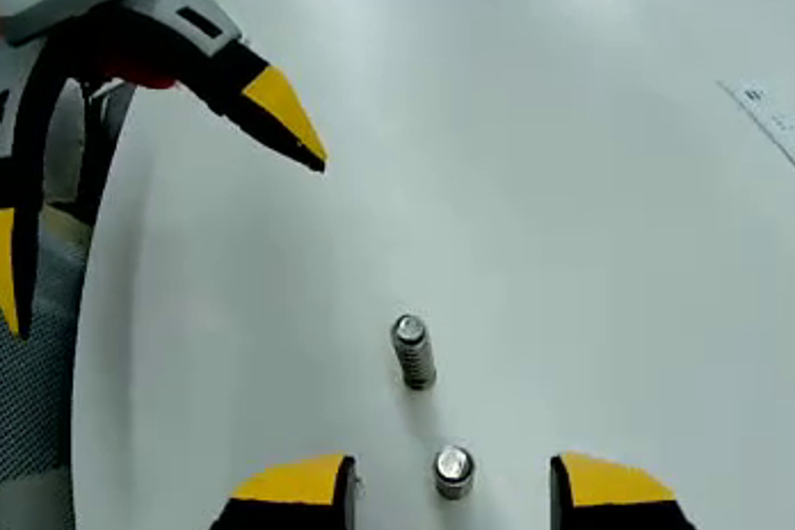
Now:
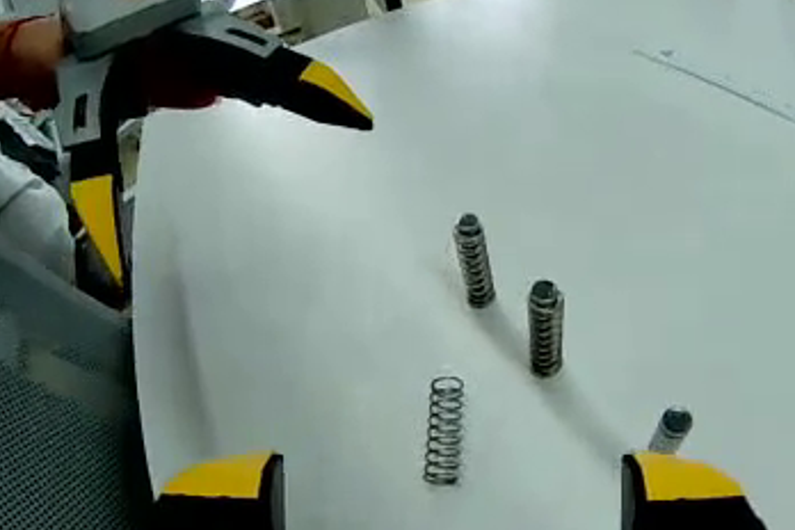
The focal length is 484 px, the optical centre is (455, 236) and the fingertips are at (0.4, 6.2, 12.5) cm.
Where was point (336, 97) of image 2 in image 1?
[284, 126]
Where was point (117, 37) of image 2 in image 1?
[46, 19]
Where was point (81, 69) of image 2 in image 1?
[9, 54]
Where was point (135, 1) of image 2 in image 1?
out of view
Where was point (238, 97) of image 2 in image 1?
[192, 89]
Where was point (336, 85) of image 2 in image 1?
[288, 109]
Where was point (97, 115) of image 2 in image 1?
[13, 122]
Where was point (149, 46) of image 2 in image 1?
[88, 25]
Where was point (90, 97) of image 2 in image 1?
[11, 94]
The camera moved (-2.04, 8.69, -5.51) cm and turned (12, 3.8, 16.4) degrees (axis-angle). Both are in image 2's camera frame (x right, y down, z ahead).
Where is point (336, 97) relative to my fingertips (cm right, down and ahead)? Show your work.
In image 1: (284, 126)
Lens distortion: small
Without the rotation = (284, 126) rotated by (-12, -3.8, -16.4) degrees = (240, 284)
Disparity in y = 284 − 97 = 187 px
Pixels from centre = 284 − 236 = 48 px
Depth = (focal length × move down − pixels from centre × move ahead) ÷ disparity = (484 × 8.69 − 48 × (-5.51)) ÷ 187 = (4205.96 − (-264.48)) ÷ 187 = 4470.44 ÷ 187 = 23.9 cm
Right of the camera ≈ -6.2 cm
Down from the camera ≈ -7.2 cm
From the fingertips = (right, down, depth) − fingertips = (-6.2, -7.2, 23.9) − (0.4, 6.2, 12.5) = (-6.6, -13.4, 11.4) cm
If I closed now, would that point be between the fingertips? no
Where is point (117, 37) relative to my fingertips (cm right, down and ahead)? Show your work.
In image 1: (46, 19)
Lens distortion: too large to triangulate
Estimated depth ≈ 18.5 cm
Right of the camera ≈ -17.0 cm
Down from the camera ≈ -10.0 cm
From the fingertips = (right, down, depth) − fingertips = (-17.0, -10.0, 18.5) − (0.4, 6.2, 12.5) = (-17.4, -16.2, 6.0) cm
If I closed now, would that point be between the fingertips? no
